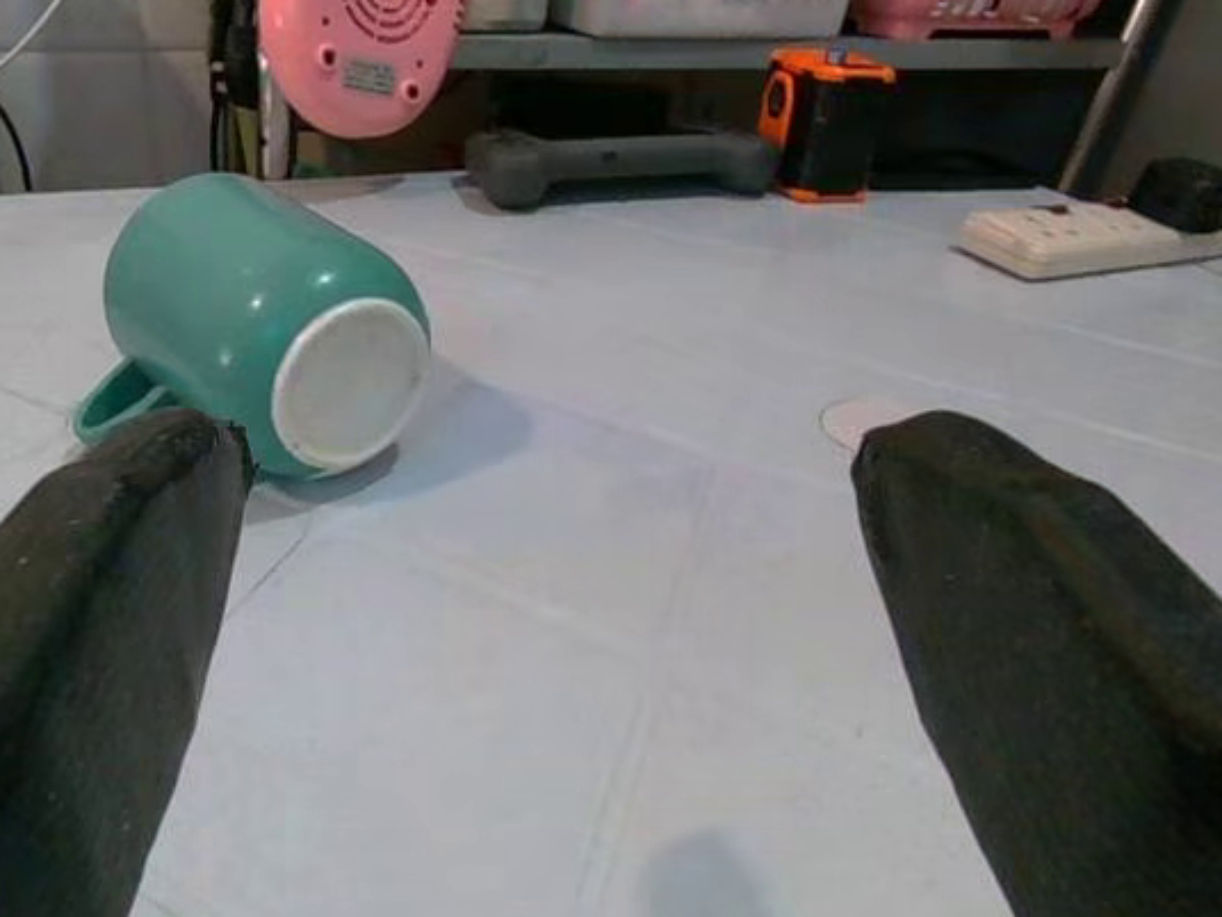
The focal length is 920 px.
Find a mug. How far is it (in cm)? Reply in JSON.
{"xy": [263, 318], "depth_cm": 26.2}
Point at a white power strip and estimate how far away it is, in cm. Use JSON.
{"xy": [1068, 238], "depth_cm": 51.5}
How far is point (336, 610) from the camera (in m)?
0.249
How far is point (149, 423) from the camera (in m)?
0.088
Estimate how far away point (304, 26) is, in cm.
49.4
